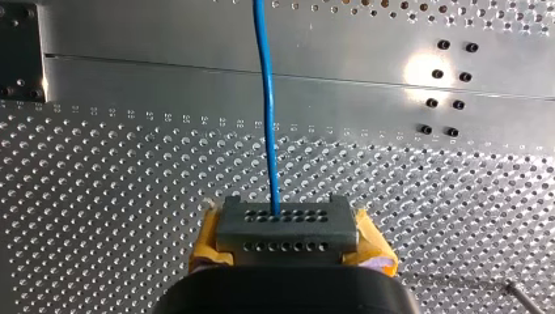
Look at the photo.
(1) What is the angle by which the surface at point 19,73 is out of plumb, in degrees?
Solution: 86
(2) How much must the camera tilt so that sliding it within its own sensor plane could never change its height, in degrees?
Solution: 16
